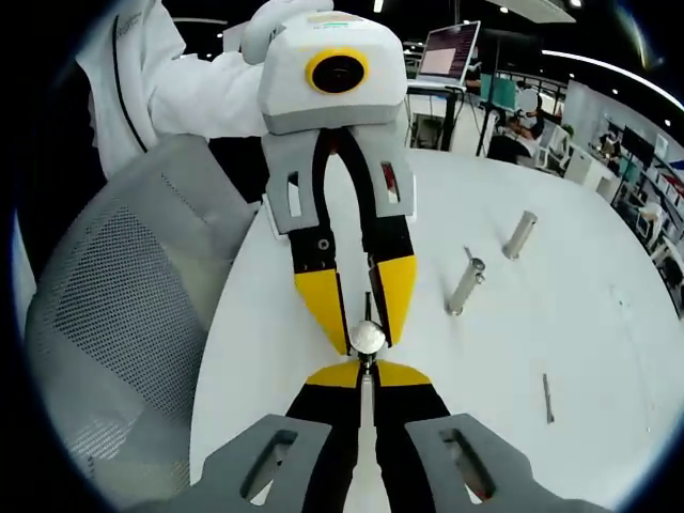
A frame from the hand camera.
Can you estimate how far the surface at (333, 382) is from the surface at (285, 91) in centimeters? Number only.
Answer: 12.9
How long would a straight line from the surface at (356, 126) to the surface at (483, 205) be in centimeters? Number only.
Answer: 29.5
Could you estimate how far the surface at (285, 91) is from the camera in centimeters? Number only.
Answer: 7.9
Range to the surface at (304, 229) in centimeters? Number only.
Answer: 10.8
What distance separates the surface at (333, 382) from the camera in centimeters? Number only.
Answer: 8.1
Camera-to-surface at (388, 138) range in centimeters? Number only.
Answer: 11.7
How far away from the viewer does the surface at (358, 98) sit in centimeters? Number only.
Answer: 9.0
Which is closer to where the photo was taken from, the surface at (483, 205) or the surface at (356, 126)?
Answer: surface at (356, 126)
